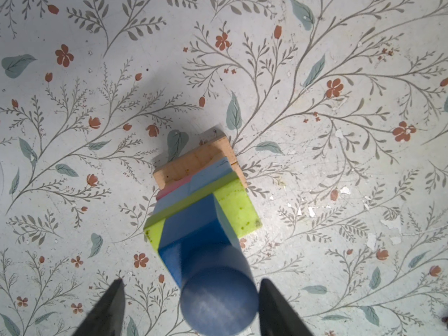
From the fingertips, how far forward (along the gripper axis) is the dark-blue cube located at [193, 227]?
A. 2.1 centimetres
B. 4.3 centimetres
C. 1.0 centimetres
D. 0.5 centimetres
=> A.
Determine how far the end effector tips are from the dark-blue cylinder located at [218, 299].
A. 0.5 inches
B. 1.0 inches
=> A.
